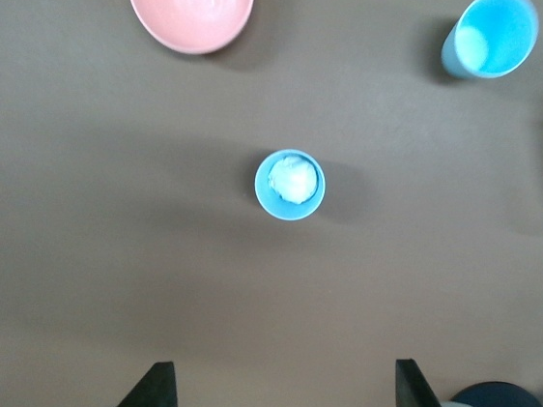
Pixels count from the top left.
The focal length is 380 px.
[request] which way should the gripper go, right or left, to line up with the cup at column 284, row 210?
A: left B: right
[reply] A
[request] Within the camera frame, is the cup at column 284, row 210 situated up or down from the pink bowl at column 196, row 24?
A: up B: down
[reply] B
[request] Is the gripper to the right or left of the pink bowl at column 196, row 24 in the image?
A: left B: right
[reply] B
